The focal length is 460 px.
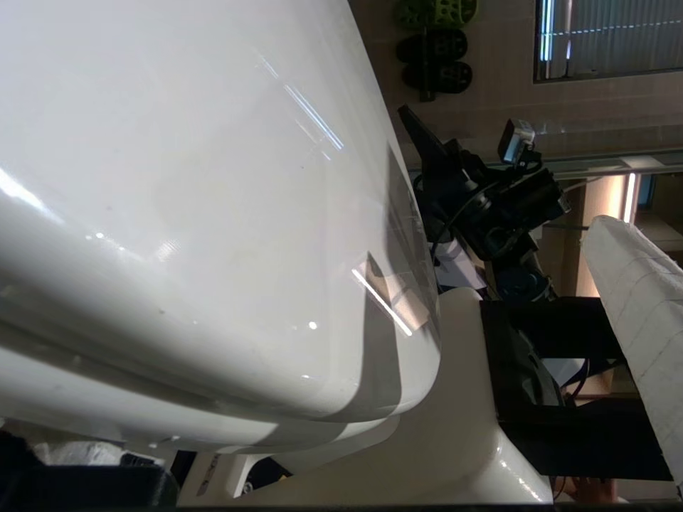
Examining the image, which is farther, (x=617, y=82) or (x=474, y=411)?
(x=617, y=82)

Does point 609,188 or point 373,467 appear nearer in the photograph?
point 373,467

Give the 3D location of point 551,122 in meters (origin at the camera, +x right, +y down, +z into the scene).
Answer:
(0.738, -0.470, 1.602)

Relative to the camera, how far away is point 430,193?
526mm

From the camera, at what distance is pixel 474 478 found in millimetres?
195

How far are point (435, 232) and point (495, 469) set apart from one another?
0.360 meters

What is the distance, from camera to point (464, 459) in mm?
202

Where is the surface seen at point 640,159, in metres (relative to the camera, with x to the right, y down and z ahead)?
(0.710, -0.229, 1.065)

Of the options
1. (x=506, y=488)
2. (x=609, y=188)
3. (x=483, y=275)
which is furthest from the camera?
(x=609, y=188)

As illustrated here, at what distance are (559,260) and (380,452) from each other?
1.458 m

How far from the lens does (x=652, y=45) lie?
1471mm

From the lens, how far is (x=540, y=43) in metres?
1.544

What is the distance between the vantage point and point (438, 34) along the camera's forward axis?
1544 millimetres

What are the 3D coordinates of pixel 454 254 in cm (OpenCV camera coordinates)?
(13.5, -0.2, 54.7)

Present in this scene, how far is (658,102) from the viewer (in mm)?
1505

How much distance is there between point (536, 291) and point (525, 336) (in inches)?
11.85

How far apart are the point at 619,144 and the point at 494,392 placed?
1118 mm

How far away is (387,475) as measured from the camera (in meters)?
0.224

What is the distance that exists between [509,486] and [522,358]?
0.217 ft

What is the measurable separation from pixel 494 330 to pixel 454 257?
0.297 metres

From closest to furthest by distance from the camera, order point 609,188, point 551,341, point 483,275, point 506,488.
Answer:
1. point 506,488
2. point 551,341
3. point 483,275
4. point 609,188

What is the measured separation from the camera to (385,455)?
0.235 metres

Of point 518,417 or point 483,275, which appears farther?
point 483,275
